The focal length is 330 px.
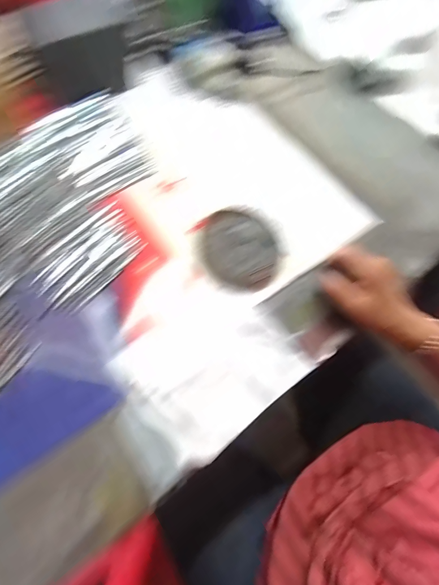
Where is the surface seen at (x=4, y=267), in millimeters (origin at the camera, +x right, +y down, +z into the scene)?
(-256, -30, 392)

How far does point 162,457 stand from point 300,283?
0.835ft

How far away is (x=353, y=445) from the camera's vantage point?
44.6 centimetres

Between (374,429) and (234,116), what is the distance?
0.54 metres

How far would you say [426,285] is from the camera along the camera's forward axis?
3.418ft

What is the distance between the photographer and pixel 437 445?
0.44 meters

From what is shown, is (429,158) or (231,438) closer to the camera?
(231,438)

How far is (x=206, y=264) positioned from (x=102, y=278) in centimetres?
13.1

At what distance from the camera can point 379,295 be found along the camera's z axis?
379 mm

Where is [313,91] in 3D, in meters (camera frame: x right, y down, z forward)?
(0.168, -0.358, 0.588)

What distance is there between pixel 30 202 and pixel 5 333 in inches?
6.89

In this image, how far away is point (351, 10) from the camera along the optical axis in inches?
32.90

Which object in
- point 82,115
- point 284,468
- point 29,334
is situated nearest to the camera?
point 29,334

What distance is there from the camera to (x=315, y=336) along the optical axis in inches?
16.36

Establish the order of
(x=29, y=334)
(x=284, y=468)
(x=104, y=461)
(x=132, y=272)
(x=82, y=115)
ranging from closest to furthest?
1. (x=104, y=461)
2. (x=29, y=334)
3. (x=132, y=272)
4. (x=82, y=115)
5. (x=284, y=468)

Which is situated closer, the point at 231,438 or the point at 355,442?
the point at 231,438

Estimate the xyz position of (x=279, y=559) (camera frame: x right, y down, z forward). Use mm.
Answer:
(65, 288, 355)

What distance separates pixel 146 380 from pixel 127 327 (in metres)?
0.07

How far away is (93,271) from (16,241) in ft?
0.33

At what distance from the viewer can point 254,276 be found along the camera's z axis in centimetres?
42.0

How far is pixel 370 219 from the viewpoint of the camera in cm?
48.0

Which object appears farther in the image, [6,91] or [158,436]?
[6,91]

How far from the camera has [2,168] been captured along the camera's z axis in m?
0.44
